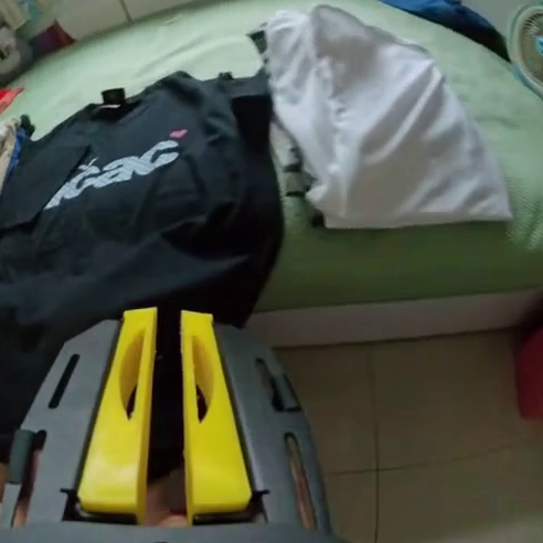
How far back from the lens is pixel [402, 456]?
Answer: Pixel [402, 456] sits about 0.791 m away.
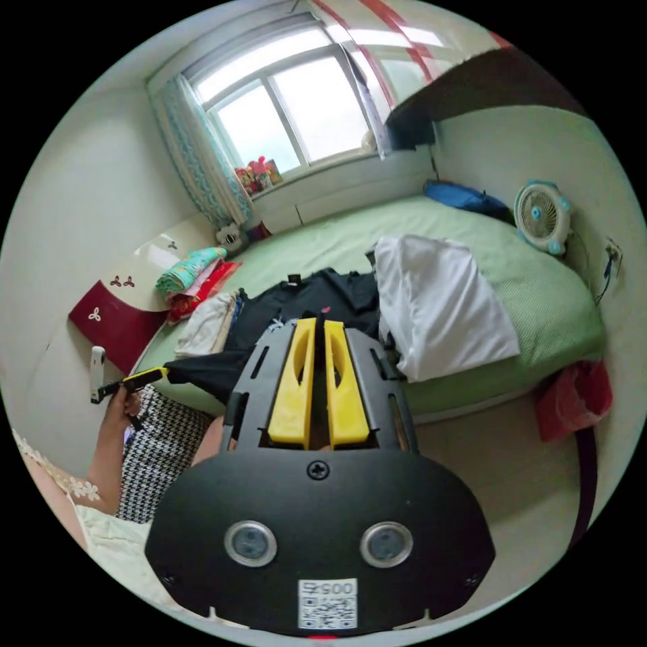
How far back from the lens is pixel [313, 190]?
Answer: Pixel [313, 190] sits about 1.807 m away.
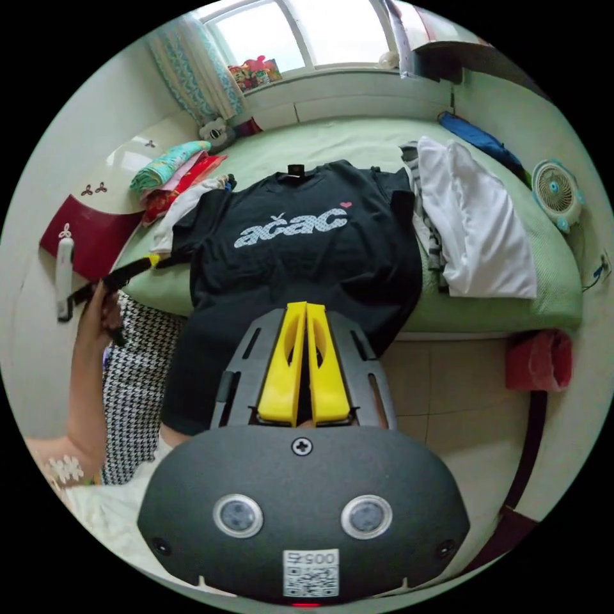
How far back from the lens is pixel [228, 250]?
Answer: Pixel [228, 250] sits about 0.532 m away.
